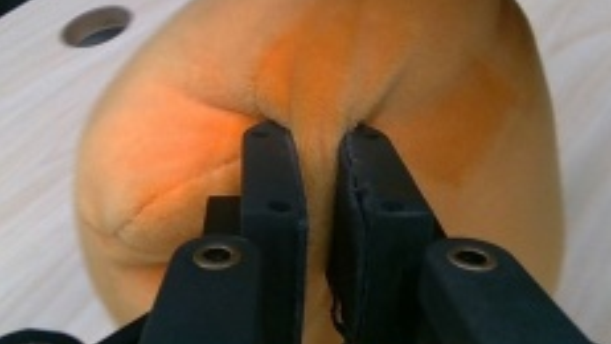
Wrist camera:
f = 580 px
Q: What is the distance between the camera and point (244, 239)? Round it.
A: 0.08 metres.
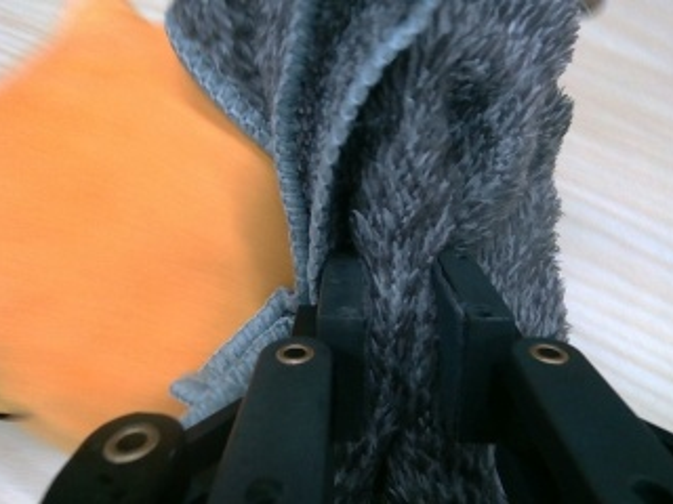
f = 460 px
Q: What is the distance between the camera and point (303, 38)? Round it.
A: 0.09 metres.
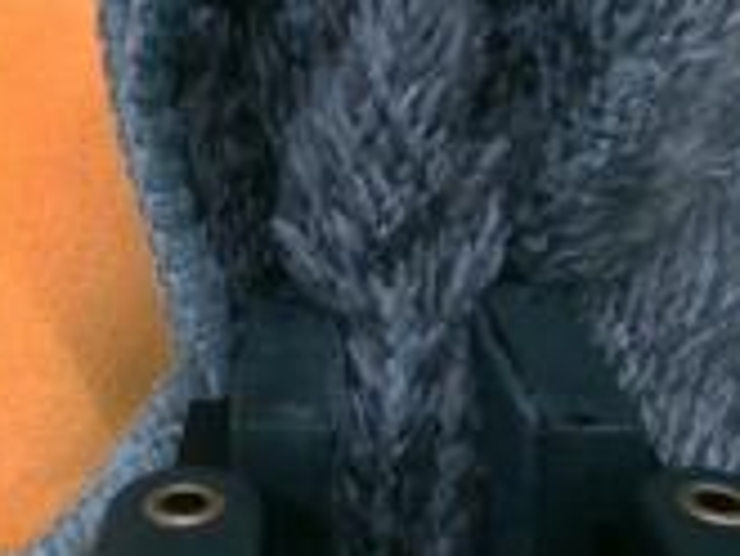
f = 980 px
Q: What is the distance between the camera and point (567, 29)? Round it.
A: 0.09 metres.
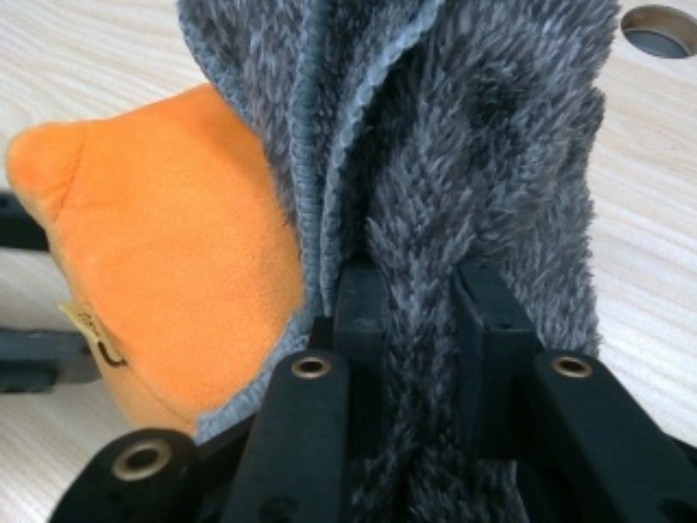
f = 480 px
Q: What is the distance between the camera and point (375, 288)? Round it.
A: 0.08 metres.
